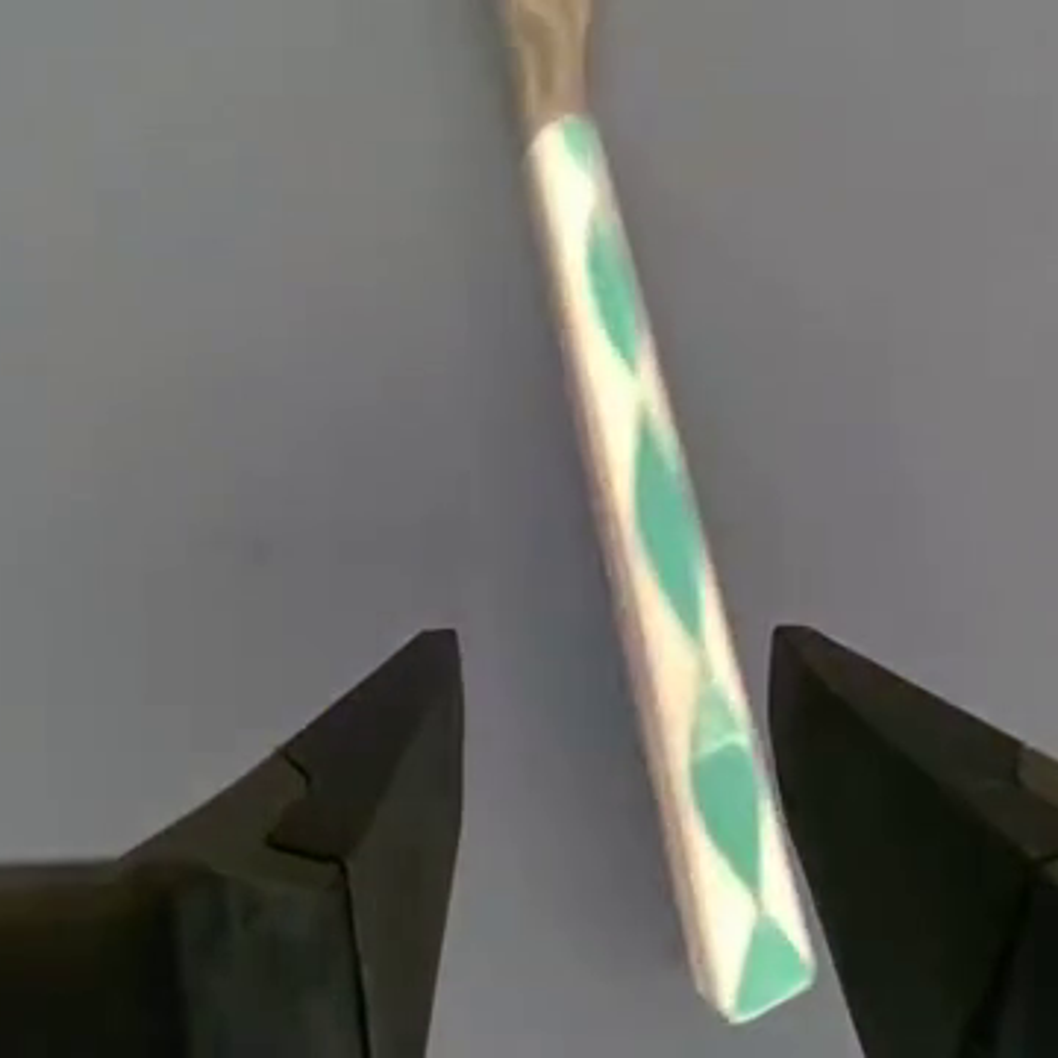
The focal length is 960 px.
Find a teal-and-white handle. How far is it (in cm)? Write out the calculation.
Position in the image: (656, 530)
Endpoints: (610, 577), (707, 555)
Apparent size = √((707 - 610)² + (577 - 555)²) = 99 px
Actual size ≈ 1.3 cm
Distance = focal length × actual size / apparent size = 960 × 1.3 / 99 = 12.6 cm
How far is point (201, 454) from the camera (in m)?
0.13
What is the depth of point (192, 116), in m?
0.12
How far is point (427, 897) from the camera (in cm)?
8.8
